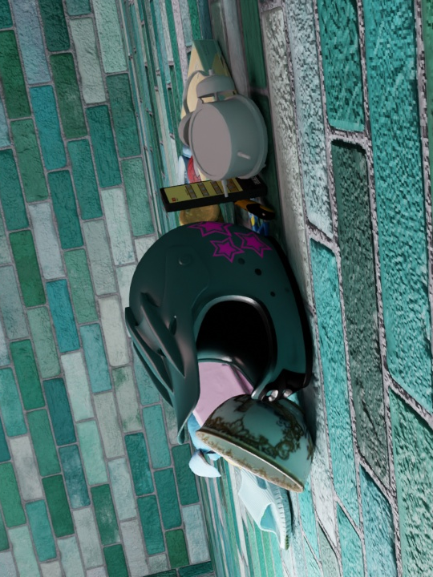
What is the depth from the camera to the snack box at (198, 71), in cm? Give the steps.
Opposite edges: (204, 39), (187, 147)
Actual span across the view ≈ 16.1 cm
Span in pixels = √((204 - 187)² + (147 - 39)²) = 109 px
Focal length ≈ 740 px
Distance = focal length · actual span / span in pixels = 740 · 16.1 / 109 = 109.3 cm
